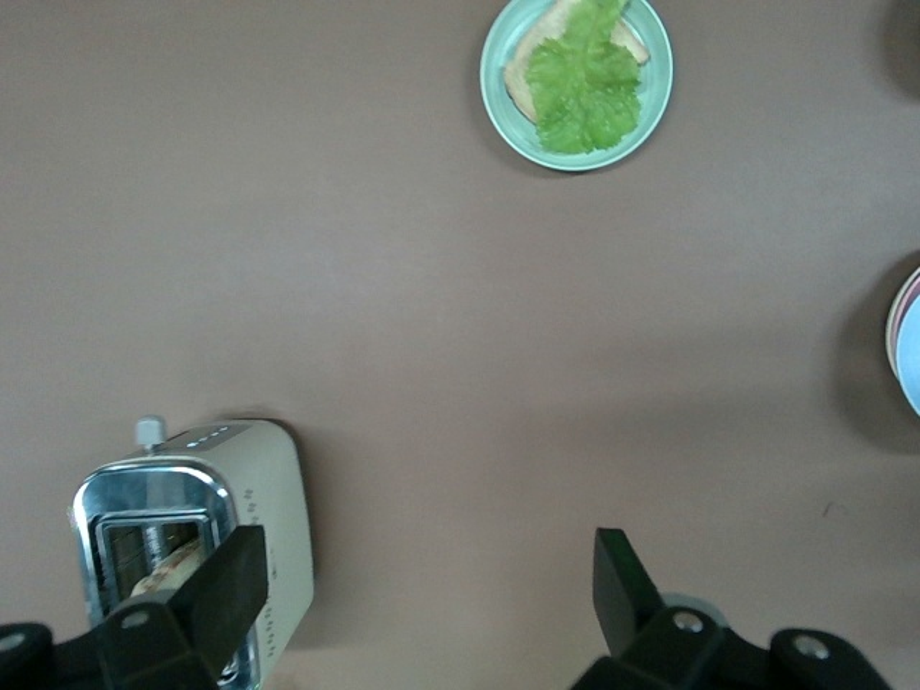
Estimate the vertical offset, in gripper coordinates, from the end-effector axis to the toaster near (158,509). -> Move 4.1 inches down.
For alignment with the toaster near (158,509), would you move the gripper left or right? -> I'd say left.
